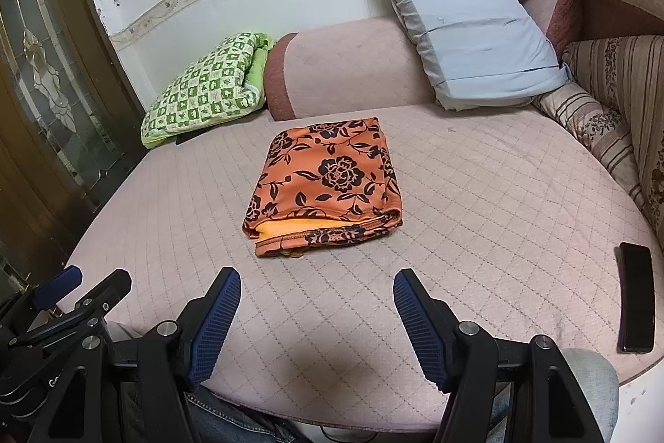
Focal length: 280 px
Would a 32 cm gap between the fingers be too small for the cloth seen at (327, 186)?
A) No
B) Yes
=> A)
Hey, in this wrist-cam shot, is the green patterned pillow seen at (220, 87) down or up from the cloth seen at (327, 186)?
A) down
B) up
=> B)
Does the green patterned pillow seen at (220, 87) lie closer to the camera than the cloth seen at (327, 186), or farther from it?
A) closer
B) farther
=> B)
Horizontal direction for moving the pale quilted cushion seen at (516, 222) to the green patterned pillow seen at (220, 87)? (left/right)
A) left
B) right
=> A)
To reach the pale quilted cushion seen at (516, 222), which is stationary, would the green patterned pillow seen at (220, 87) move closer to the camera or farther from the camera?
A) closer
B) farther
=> A)
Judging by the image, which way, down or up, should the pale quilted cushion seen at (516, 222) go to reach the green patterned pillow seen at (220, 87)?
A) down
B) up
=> B)
